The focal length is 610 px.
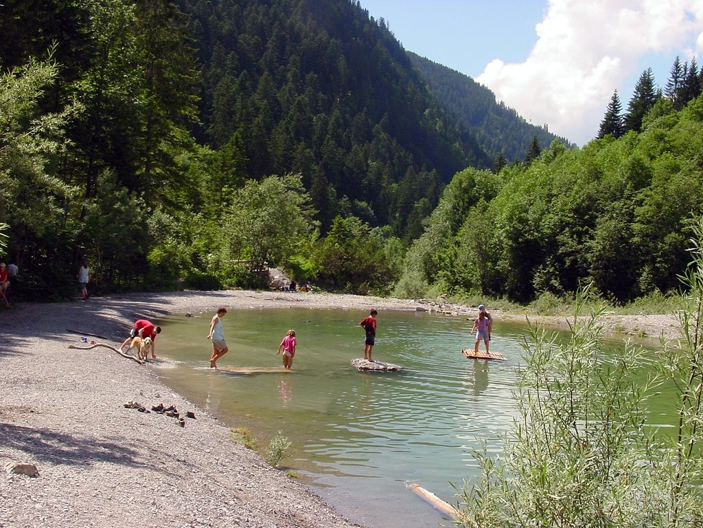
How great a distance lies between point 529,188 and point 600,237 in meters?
14.0

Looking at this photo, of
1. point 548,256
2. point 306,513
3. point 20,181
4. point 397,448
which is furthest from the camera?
point 548,256

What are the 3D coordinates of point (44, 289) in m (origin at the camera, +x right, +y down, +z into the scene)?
(-13.57, 1.14, 27.16)

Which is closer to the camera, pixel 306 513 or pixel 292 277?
pixel 306 513

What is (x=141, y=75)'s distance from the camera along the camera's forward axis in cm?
3875

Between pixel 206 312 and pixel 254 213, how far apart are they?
764 inches

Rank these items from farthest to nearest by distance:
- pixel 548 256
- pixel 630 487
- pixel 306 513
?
pixel 548 256 > pixel 306 513 > pixel 630 487

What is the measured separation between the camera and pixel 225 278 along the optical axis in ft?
153

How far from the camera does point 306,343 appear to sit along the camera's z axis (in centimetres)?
2539

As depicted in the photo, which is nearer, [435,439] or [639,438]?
[639,438]

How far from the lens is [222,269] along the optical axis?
1853 inches

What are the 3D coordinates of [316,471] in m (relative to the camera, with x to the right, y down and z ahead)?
(-0.59, 3.49, 10.35)

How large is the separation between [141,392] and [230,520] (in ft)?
22.5

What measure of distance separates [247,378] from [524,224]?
45.5m

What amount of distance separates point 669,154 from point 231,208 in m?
41.0

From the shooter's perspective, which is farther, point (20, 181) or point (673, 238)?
point (673, 238)

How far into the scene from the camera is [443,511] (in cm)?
895

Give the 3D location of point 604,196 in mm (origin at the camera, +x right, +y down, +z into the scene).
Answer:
(22647, -5992, 54906)

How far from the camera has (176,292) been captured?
3875 centimetres

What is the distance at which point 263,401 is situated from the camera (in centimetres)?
1495

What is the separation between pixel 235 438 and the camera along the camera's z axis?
11.2 meters

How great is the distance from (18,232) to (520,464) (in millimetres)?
24806

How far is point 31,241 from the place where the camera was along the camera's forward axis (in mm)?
27078
